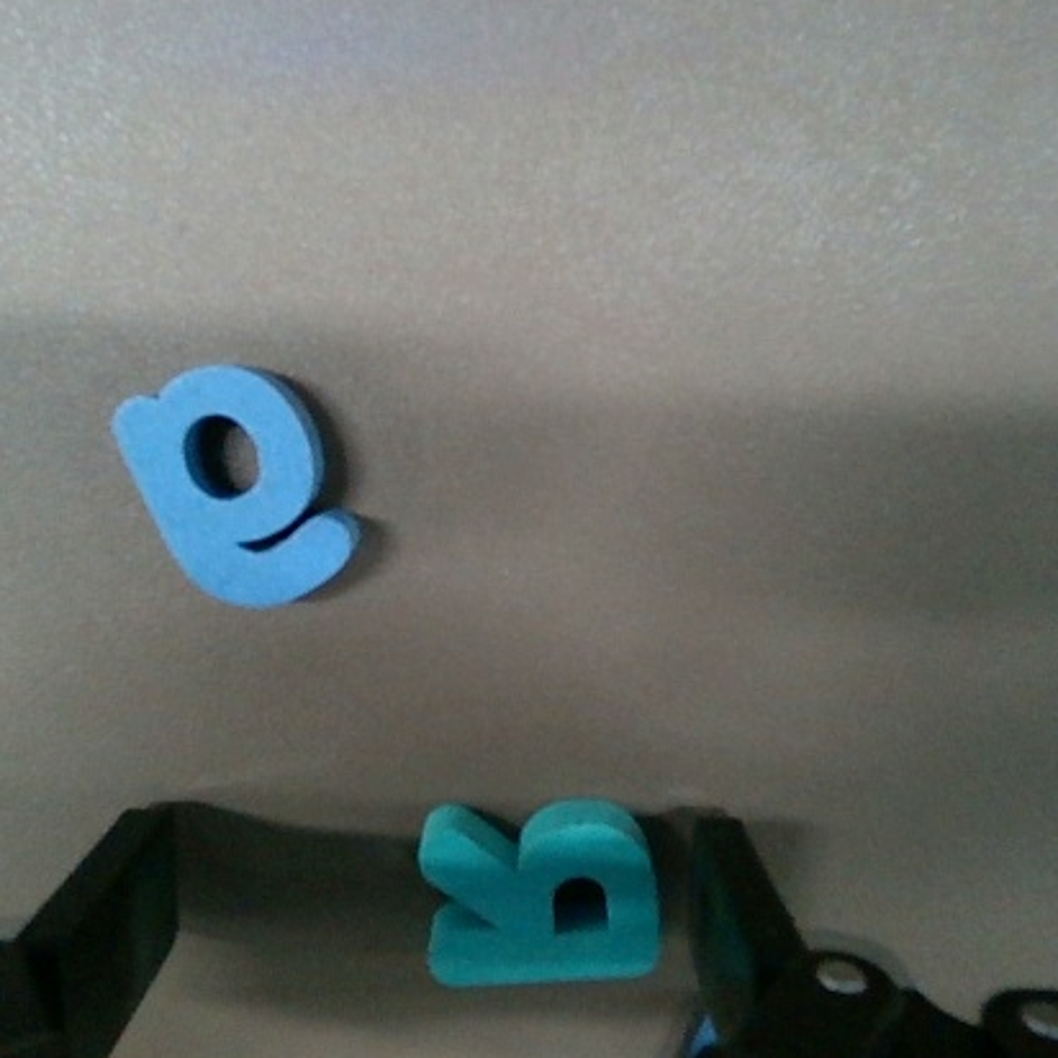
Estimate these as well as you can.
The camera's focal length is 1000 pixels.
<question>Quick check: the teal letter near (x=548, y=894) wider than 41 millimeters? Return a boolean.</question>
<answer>False</answer>
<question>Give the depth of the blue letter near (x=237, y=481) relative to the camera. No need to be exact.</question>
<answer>~14 centimeters</answer>
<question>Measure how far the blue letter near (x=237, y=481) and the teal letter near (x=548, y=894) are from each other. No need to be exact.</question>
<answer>~7 centimeters</answer>
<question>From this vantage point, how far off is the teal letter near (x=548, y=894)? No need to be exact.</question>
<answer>~14 centimeters</answer>
